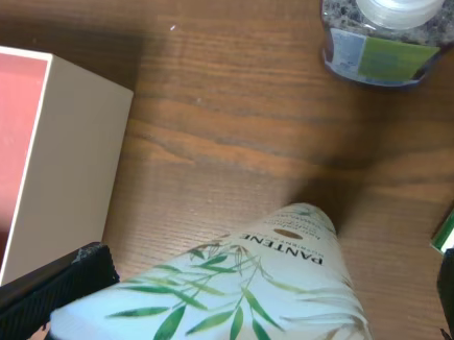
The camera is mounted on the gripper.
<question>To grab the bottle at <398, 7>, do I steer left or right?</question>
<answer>right</answer>
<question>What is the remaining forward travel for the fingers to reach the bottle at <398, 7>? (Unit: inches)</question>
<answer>approx. 3.6 inches</answer>
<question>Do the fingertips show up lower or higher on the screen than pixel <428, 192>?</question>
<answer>lower</answer>
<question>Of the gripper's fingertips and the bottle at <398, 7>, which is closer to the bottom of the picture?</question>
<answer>the gripper's fingertips</answer>
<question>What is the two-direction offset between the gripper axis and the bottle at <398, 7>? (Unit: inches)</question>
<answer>right: 2.2 inches, then up: 2.6 inches</answer>
